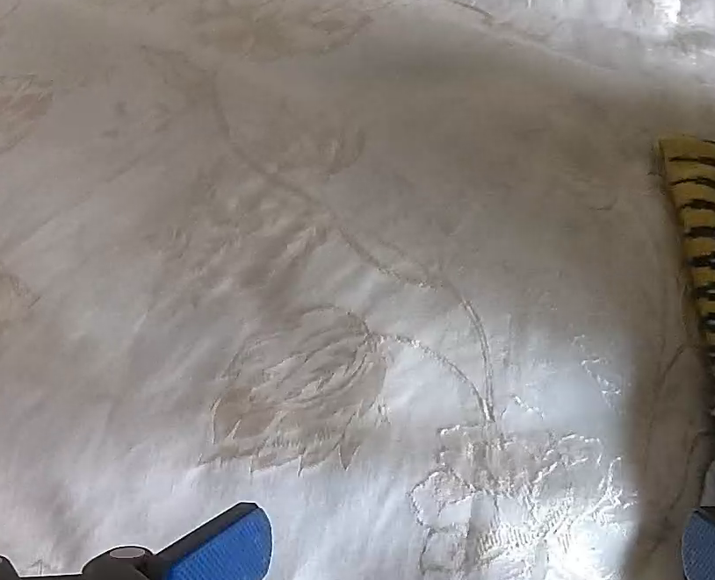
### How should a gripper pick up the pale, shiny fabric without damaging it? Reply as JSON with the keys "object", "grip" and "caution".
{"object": "pale shiny fabric", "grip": "pinch a raised fold gently between the fingertips and lift slowly", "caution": "avoid dragging or snagging the woven threads"}

### Could you tell me how far apart point x=299, y=369 and point x=2, y=154 really are?
15.3 cm

### How far into the scene is point x=618, y=385, counting from the camera?
20.8 cm

### Tell me how far into the scene point x=241, y=171 sits, measured from the camera.
23.8 cm

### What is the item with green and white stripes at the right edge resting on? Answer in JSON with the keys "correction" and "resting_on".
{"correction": "the striped item at the right edge is yellow with dark stripes, not green and white", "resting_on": "a pale, shiny patterned cloth"}

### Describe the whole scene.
A pale, shiny cloth with a woven pattern of flowers, leaves and stems fills most of the view, with light catching it brightly in places. A yellow item with dark stripes is partly visible at the right edge. The blue-tipped fingers of a gripper reach in at the bottom.

### Please tell me the depth of the point seen at x=310, y=214 as seen from the camera.
23.0 cm

